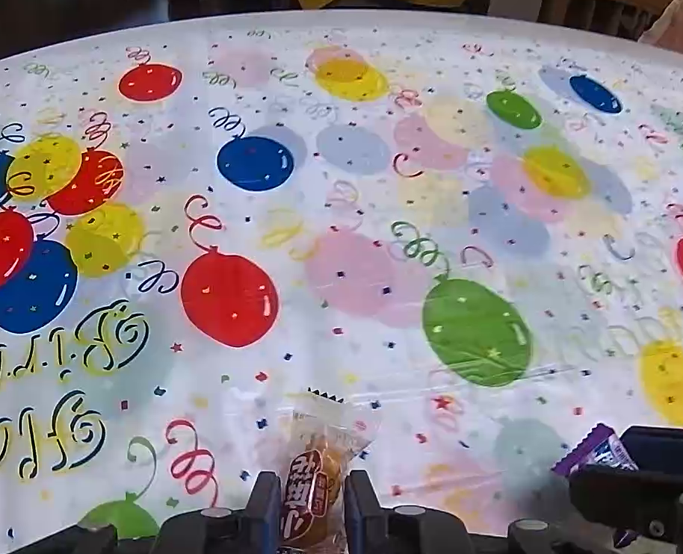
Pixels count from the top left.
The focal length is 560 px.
### Which object has the greater depth, the orange snack pack at (x=317, y=490) or the bench at (x=392, y=228)?
the bench

### Which object has the greater depth, the surface at (x=70, y=115) or the surface at (x=536, y=69)?
the surface at (x=536, y=69)

### Which object has the greater depth, the surface at (x=49, y=268) or the surface at (x=237, y=75)?
the surface at (x=237, y=75)

### Which object has the greater depth, the surface at (x=646, y=480) or the surface at (x=365, y=527)?
the surface at (x=646, y=480)

